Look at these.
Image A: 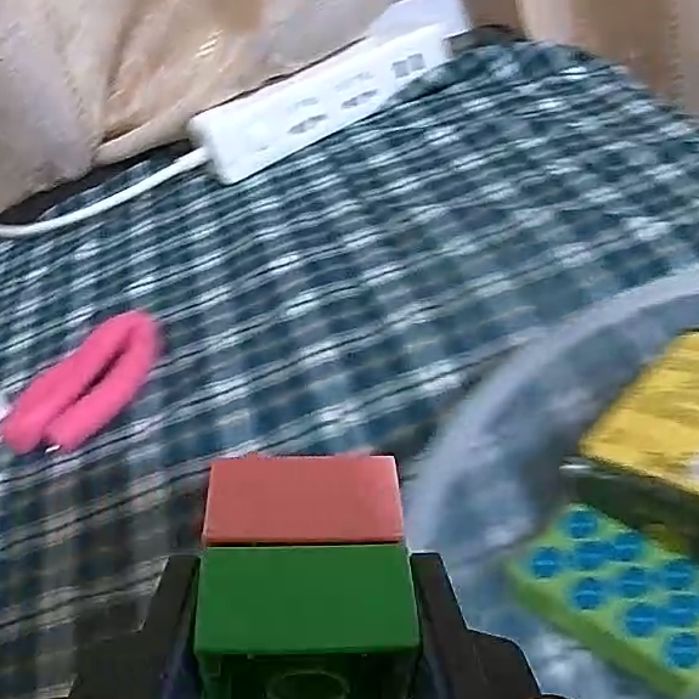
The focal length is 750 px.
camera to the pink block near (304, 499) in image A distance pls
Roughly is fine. 12 centimetres.
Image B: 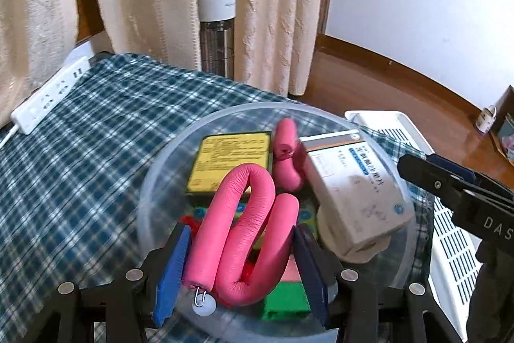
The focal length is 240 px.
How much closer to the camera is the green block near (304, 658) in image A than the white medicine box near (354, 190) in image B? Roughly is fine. 6 centimetres.
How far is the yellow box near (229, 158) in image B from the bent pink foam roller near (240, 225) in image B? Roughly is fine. 9 centimetres.
